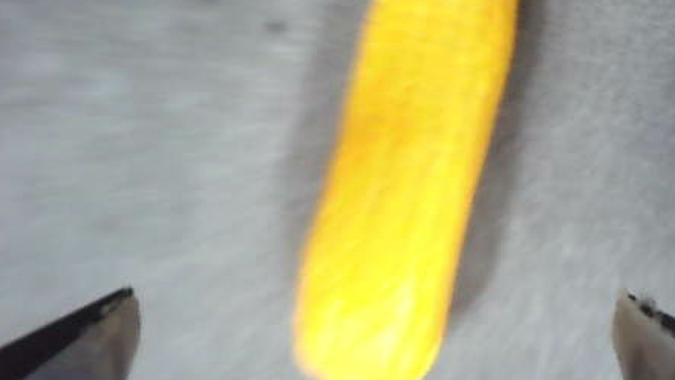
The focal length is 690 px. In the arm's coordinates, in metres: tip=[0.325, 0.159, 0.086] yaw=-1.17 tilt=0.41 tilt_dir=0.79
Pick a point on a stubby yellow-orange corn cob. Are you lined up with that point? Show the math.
Stubby yellow-orange corn cob: pixel (436, 39)
Where the gripper would land: (412, 281)
Offset right in the picture ~ 0.005 m
Offset up in the picture ~ 0.061 m
Picture right, in the arm's axes = (cos(yaw), sin(yaw)) = (cos(-1.17), sin(-1.17)) = (0.390, -0.921)
Picture up, in the arm's axes = (-sin(yaw), cos(yaw)) = (0.921, 0.390)
Move = offset right * picture right + offset up * picture up = 0.005 * (0.390, -0.921) + 0.061 * (0.921, 0.390) = (0.058, 0.019) m
Goal = tip + move = (0.325, 0.159) + (0.058, 0.019) = (0.383, 0.178) m
Length of the move = sqrt(0.058**2 + 0.019**2) = 0.061 m
Lined up (within 0.02 m)? 0.061 >= 0.02, so no
